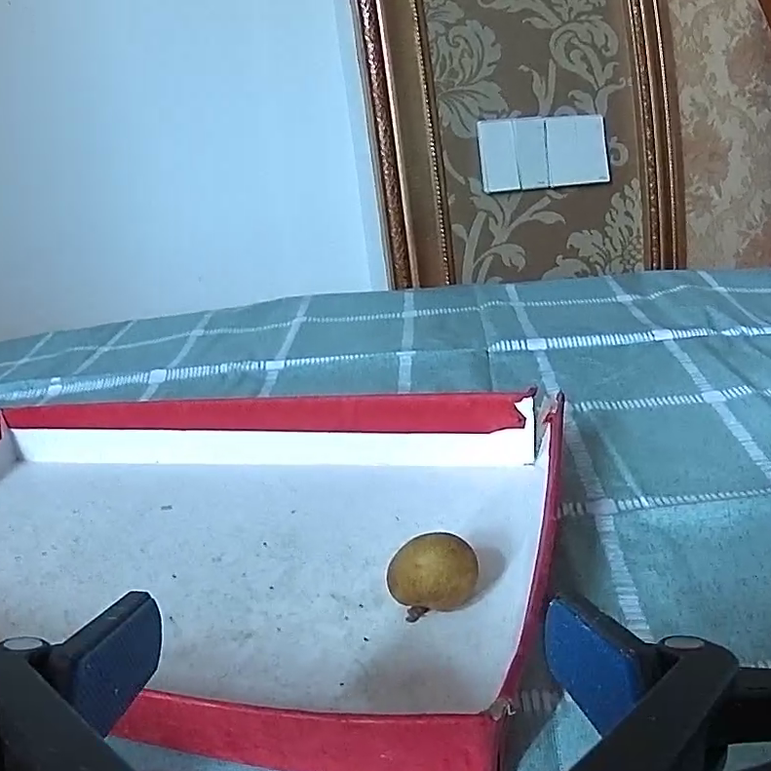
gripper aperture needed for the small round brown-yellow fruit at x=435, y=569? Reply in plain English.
About 1.2 inches across.
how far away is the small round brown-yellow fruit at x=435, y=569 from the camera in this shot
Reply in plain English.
The depth is 9.1 inches.
